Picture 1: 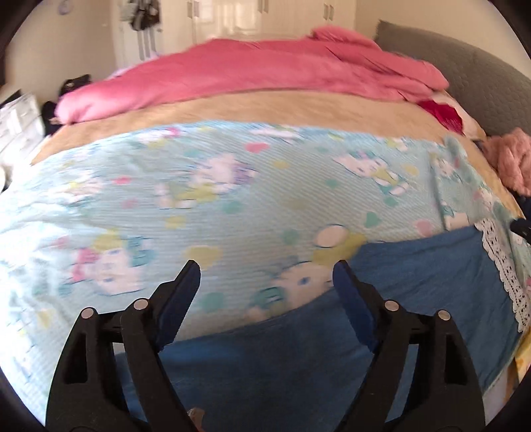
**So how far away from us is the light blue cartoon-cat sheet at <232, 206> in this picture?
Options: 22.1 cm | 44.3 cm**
22.1 cm

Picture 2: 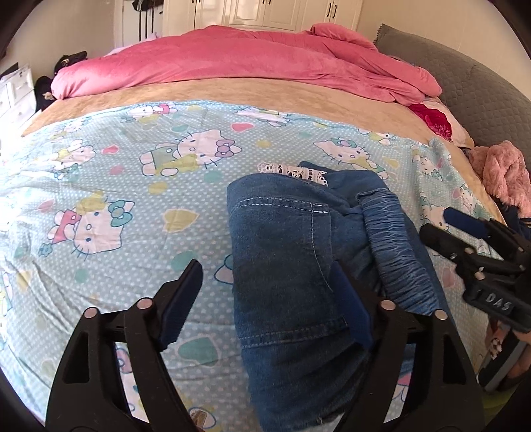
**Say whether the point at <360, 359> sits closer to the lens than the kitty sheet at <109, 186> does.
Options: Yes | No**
Yes

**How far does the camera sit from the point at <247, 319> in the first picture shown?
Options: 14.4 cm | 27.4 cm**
14.4 cm

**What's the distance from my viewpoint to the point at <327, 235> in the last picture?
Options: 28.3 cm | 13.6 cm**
13.6 cm

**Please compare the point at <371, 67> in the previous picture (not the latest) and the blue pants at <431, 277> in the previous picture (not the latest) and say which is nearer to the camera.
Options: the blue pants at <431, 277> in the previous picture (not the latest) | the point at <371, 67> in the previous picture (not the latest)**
the blue pants at <431, 277> in the previous picture (not the latest)

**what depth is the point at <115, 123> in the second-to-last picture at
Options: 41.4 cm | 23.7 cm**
41.4 cm

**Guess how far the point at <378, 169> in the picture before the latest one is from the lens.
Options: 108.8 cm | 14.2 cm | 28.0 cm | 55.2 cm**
28.0 cm

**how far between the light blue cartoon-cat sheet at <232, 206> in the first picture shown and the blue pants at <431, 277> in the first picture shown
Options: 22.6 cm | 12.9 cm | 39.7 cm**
22.6 cm

